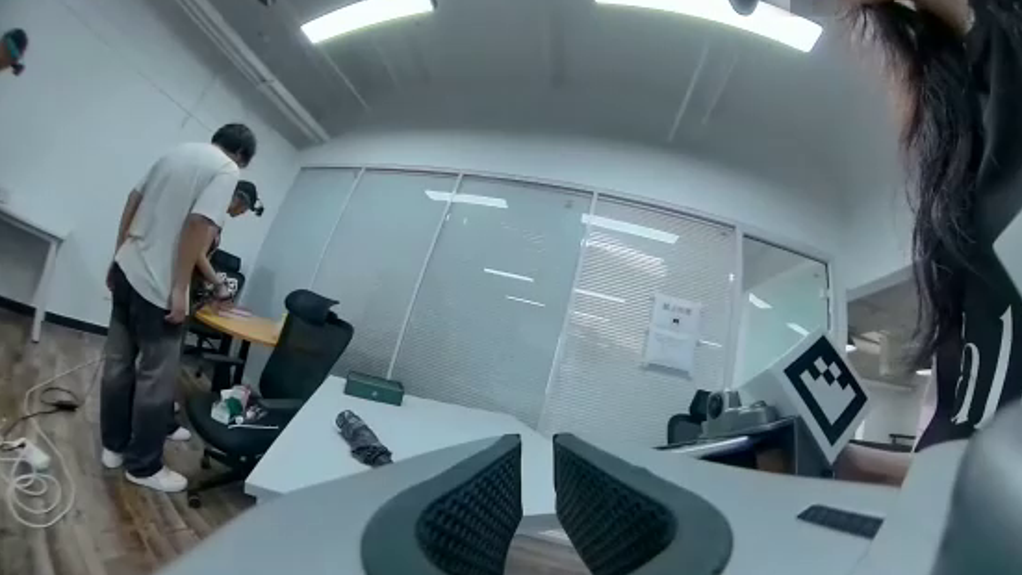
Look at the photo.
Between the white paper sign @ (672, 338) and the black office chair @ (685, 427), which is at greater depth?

The white paper sign.

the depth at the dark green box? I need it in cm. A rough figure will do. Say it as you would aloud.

Ninety-seven centimetres.

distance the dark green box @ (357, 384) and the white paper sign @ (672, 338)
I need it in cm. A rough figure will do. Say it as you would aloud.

One hundred sixty-eight centimetres.

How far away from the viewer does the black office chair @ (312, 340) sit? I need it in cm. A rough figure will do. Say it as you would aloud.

One hundred twenty centimetres.

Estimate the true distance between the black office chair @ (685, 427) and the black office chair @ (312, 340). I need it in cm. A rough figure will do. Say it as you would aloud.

One hundred ninety centimetres.

